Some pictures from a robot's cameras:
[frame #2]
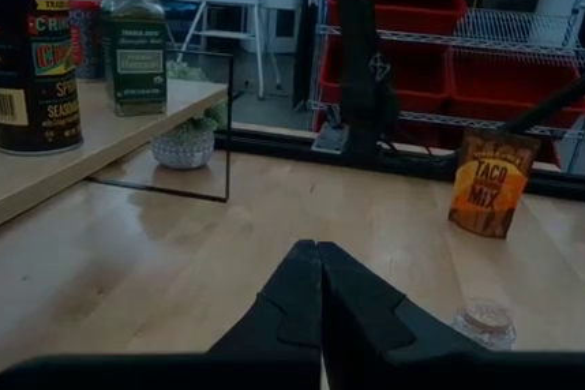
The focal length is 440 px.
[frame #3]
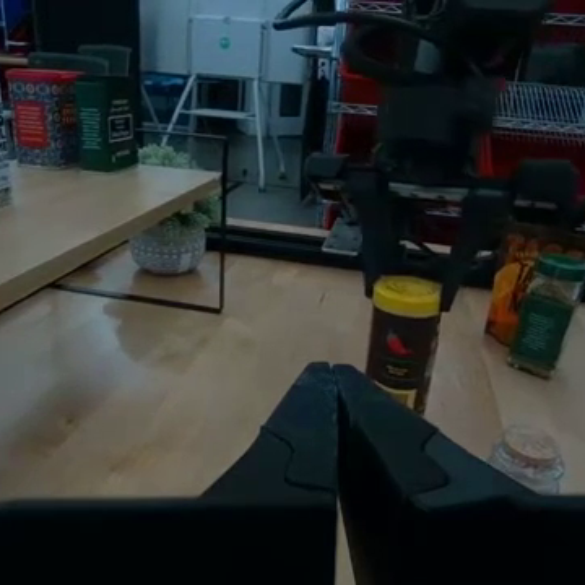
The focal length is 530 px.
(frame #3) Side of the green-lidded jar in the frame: right.
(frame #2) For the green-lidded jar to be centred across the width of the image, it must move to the right.
